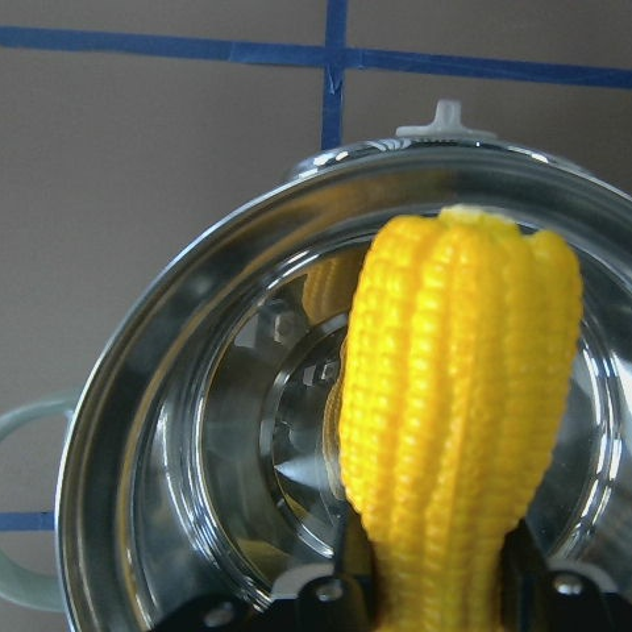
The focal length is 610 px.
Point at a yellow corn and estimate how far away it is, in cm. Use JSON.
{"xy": [457, 396], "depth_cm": 12.5}
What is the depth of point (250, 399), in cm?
26.3
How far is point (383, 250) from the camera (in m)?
0.134
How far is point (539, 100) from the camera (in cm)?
31.6
